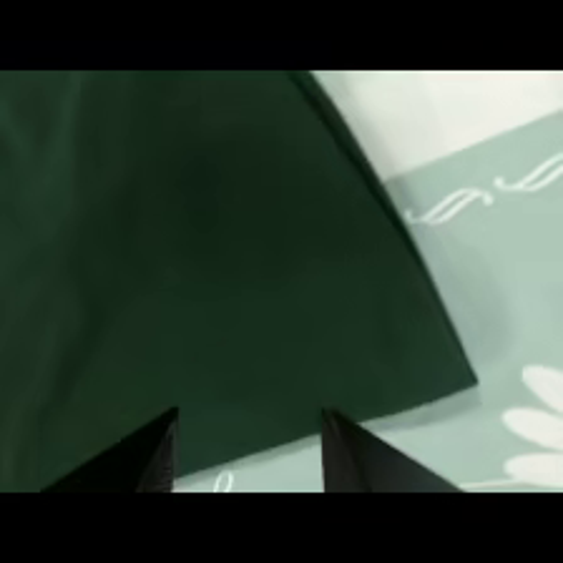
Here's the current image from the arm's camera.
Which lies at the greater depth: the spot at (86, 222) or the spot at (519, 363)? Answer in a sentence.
I think the spot at (86, 222).
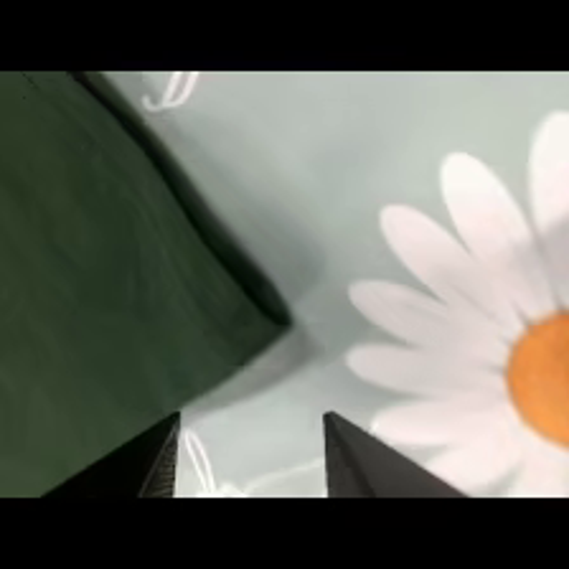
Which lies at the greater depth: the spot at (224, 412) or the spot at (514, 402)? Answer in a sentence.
I think the spot at (224, 412).
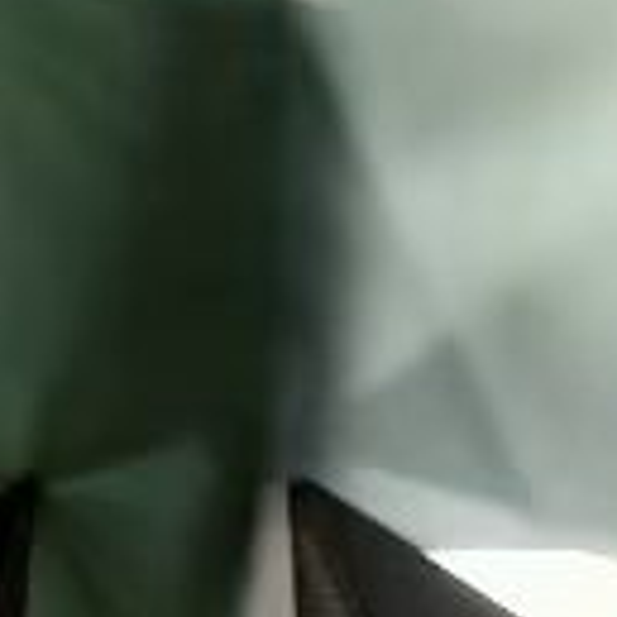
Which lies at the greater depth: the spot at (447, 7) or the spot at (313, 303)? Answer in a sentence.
I think the spot at (313, 303).
